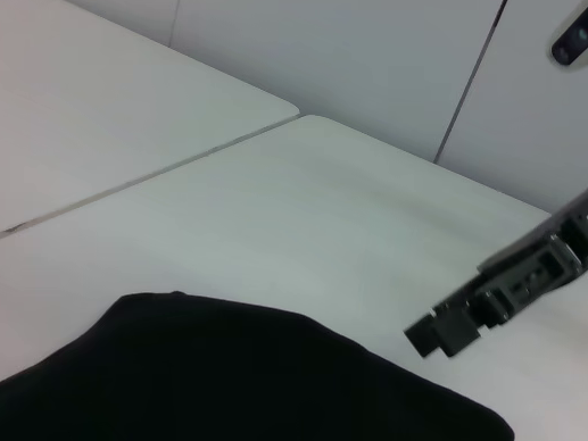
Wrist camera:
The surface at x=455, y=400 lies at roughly 39 cm from the camera.
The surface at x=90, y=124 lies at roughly 60 cm from the camera.
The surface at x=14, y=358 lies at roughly 33 cm from the camera.
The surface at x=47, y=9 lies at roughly 85 cm from the camera.
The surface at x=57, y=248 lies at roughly 42 cm from the camera.
